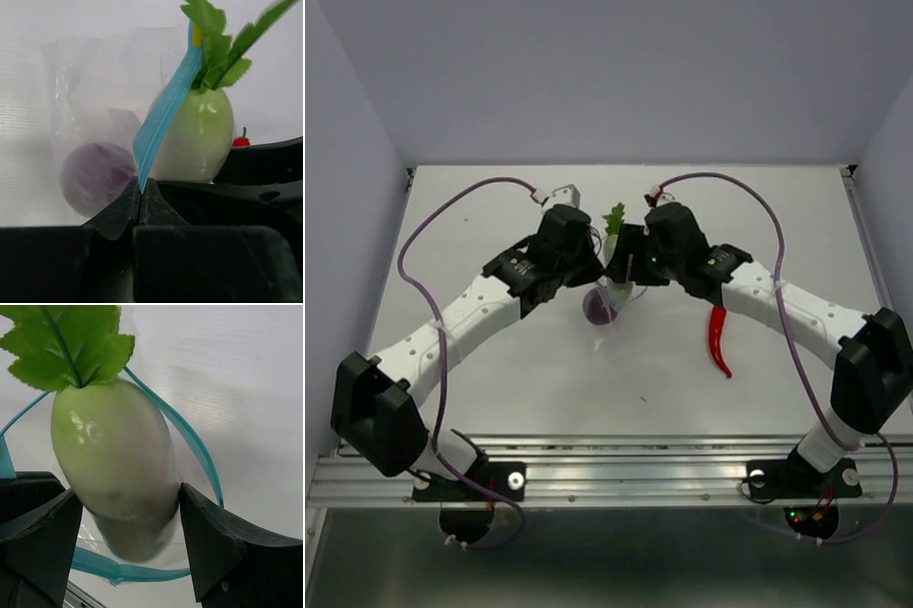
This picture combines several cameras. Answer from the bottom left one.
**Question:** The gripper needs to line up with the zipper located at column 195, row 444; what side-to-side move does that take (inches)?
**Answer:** 2.9 inches to the right

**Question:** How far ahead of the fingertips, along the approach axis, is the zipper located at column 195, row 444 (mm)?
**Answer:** about 121 millimeters

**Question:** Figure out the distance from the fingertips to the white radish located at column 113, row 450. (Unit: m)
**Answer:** about 0.051 meters

